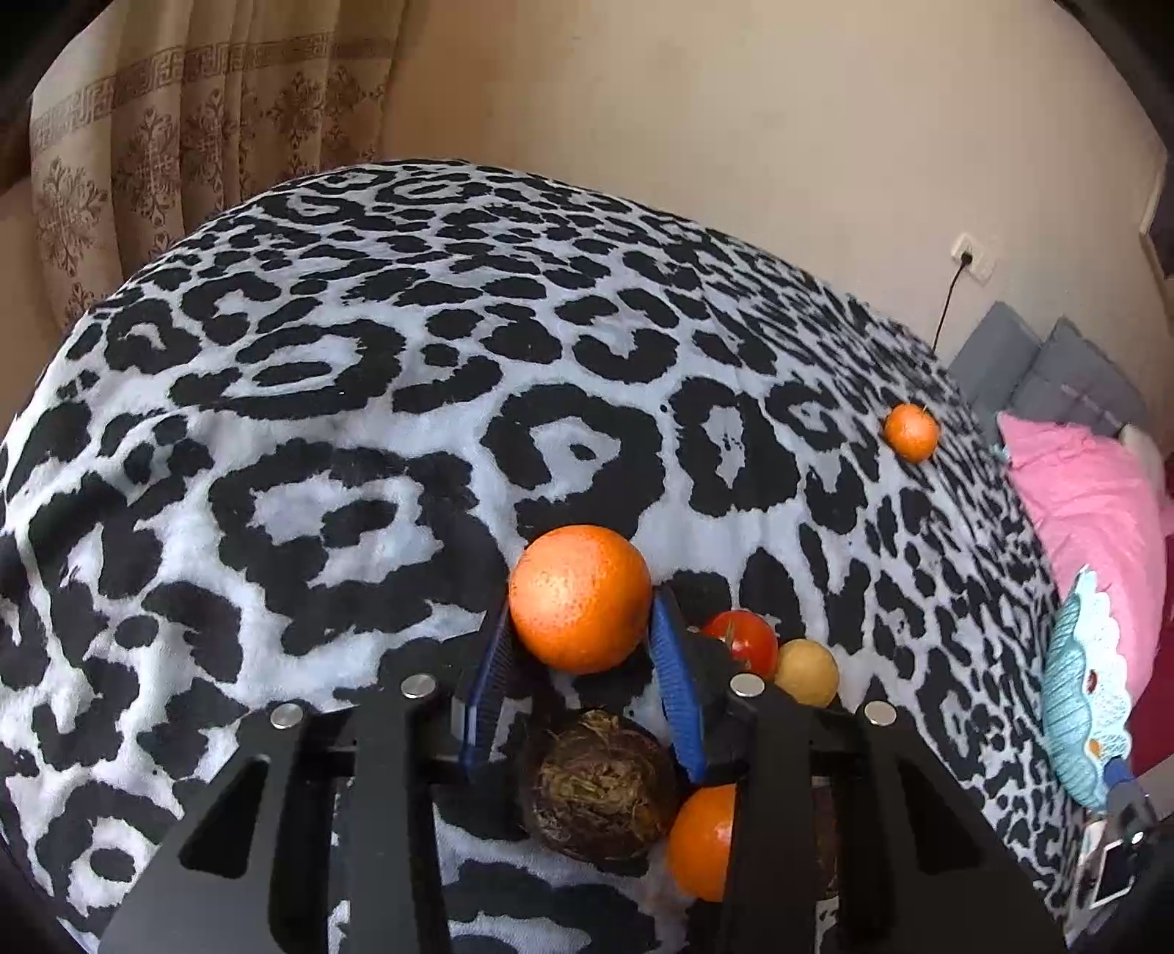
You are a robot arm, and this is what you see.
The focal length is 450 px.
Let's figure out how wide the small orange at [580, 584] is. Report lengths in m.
Looks like 0.035 m.

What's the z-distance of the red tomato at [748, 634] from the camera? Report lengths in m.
It's roughly 0.123 m from the lens.

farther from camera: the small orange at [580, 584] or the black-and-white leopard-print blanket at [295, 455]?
My answer is the black-and-white leopard-print blanket.

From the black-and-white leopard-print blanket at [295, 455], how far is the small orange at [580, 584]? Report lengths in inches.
Approximately 4.0 in.

